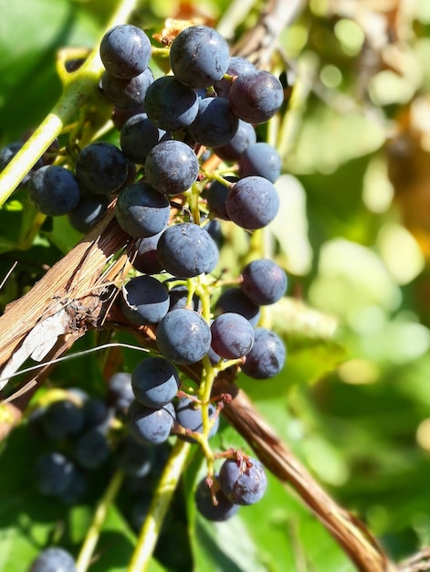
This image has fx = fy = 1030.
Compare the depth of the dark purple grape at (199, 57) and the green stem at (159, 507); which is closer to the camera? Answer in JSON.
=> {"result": "dark purple grape"}
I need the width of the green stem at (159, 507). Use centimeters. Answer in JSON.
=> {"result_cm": 0.5}
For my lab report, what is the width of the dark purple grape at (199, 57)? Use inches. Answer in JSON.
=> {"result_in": 0.6}
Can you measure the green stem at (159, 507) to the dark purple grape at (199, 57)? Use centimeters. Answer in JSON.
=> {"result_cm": 15.3}
